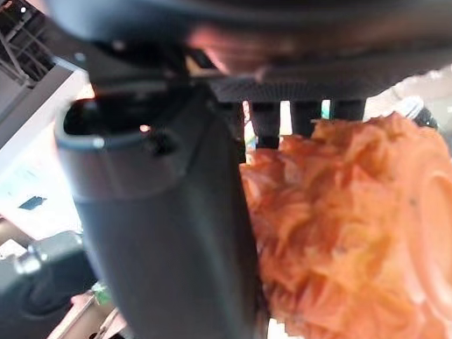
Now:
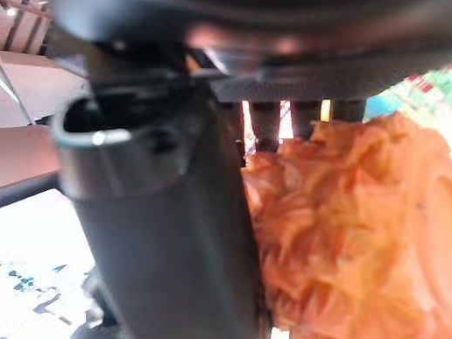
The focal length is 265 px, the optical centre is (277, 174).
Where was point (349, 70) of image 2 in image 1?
on the gripper
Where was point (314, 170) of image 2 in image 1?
moved
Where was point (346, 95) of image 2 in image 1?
on the gripper
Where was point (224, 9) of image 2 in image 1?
on the gripper
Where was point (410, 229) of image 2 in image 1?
moved
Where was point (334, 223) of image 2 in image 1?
moved
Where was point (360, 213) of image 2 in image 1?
moved
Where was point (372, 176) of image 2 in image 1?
moved
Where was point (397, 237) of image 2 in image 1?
moved
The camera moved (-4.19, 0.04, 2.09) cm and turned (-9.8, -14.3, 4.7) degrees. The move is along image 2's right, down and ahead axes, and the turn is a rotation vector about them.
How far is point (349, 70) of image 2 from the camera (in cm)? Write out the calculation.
In image 1: it moves with the camera, so can't triangulate
Depth by eye ≈ 5.7 cm
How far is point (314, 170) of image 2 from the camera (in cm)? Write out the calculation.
In image 1: it moved, so can't triangulate
Depth by eye ≈ 7.6 cm
